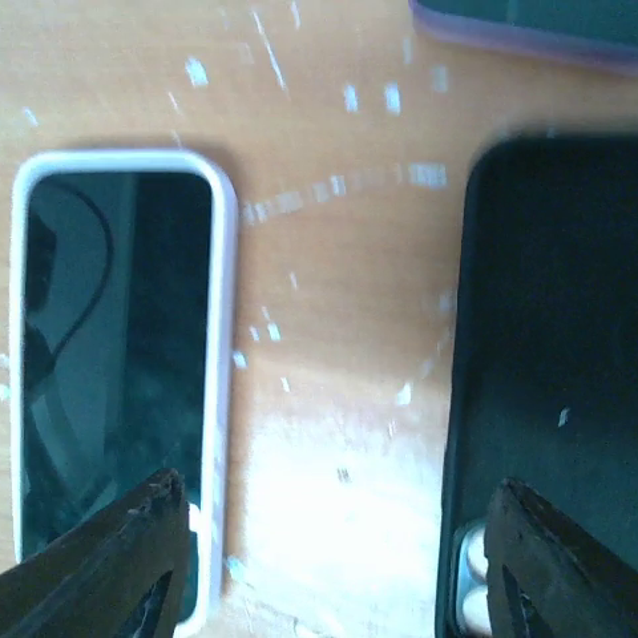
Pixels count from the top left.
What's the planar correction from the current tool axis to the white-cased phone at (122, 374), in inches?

The alignment correction needed for the white-cased phone at (122, 374) in the end effector's frame is 2.8 in left and 0.8 in down.

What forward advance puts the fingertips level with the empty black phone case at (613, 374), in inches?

1.7 in ahead.

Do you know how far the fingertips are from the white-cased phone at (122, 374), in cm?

The fingertips are 10.1 cm from the white-cased phone at (122, 374).

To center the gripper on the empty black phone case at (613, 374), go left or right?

My answer: right.

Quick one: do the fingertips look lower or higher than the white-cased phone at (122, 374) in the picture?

In the picture, the fingertips appear lower than the white-cased phone at (122, 374).

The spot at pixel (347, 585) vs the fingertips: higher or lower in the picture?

In the picture, the spot at pixel (347, 585) appears lower than the fingertips.

